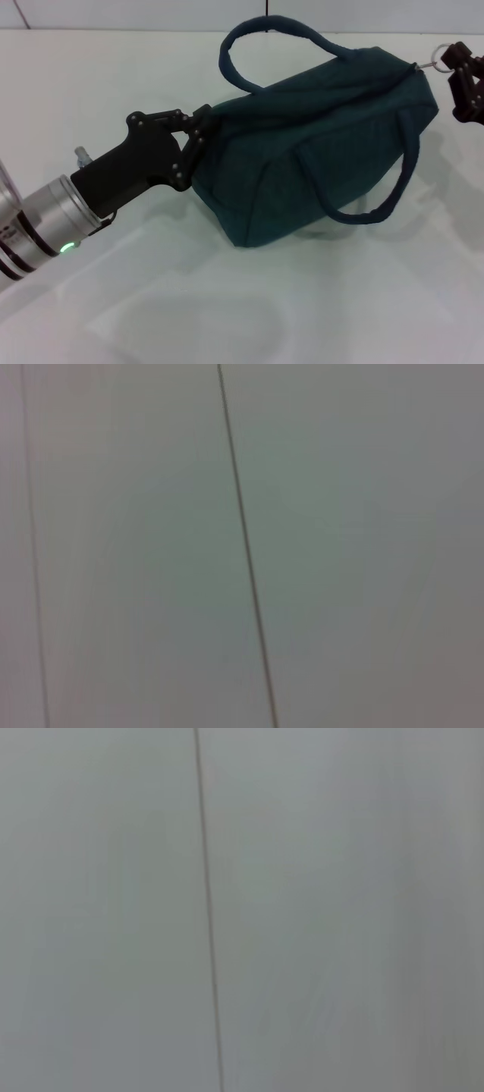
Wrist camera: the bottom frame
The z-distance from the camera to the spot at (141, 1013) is 0.620 m.
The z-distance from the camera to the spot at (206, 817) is 0.711 m.
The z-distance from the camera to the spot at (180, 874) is 0.675 m.
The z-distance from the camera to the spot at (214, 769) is 0.726 m.
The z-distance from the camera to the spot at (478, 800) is 1.209 m.
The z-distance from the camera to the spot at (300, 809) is 0.831 m.
